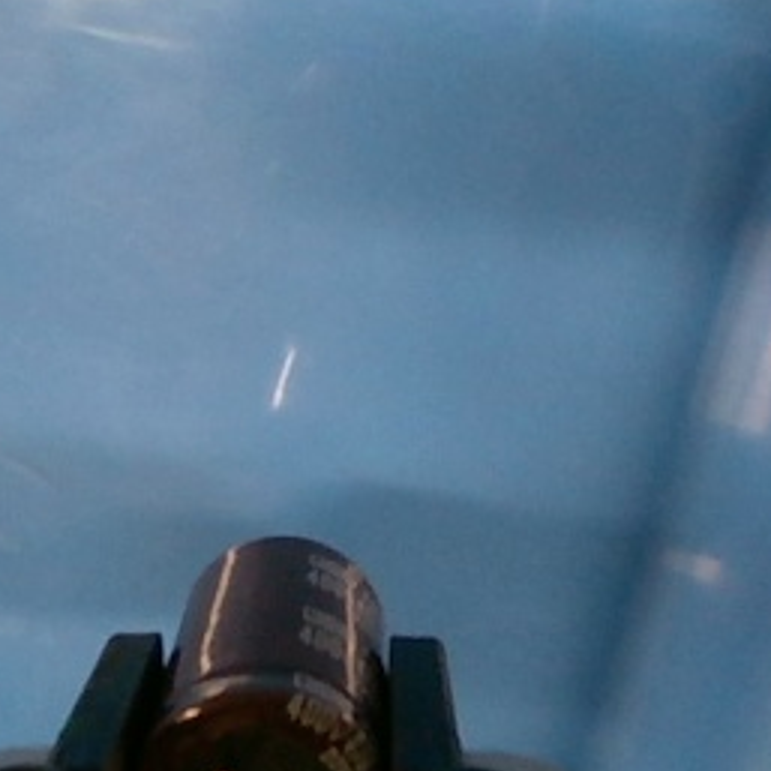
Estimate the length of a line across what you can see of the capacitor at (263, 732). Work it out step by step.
Real size ≈ 2.6 cm
Opposite edges: (151, 732), (388, 732)
Size in pixels = 388 − 151 = 237 px
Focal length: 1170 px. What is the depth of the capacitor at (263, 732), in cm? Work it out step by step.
Distance = focal length × real size ÷ size in pixels = 1170 × 2.6 ÷ 237 = 12.8 cm
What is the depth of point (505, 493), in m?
0.202
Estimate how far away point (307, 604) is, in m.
0.148
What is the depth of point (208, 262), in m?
0.194
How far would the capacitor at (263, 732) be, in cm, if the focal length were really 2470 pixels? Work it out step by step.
Distance = focal length × real size ÷ size in pixels = 2470 × 2.6 ÷ 237 = 27.1 cm
